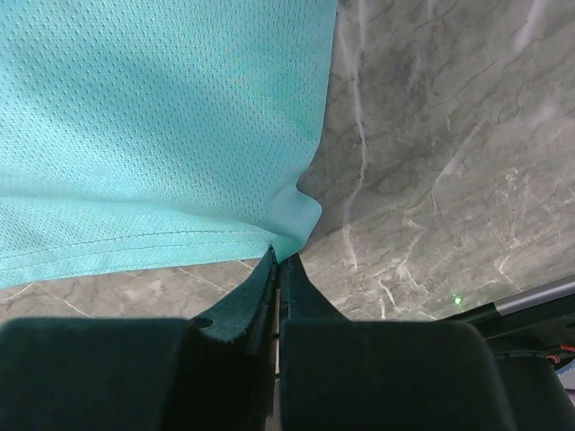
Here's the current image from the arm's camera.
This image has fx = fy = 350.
Range to the mint-teal t-shirt located at x=162, y=126 in mm? Answer in a sentence.

I'd say 98 mm.

Range to the spot at x=535, y=21 in mm? Answer in a sentence.

I'd say 89 mm.

Range to the spot at x=19, y=118 in mm? Answer in a sentence.

I'd say 92 mm.

Range to the spot at x=93, y=243 in mm? Answer in a sentence.

I'd say 137 mm.

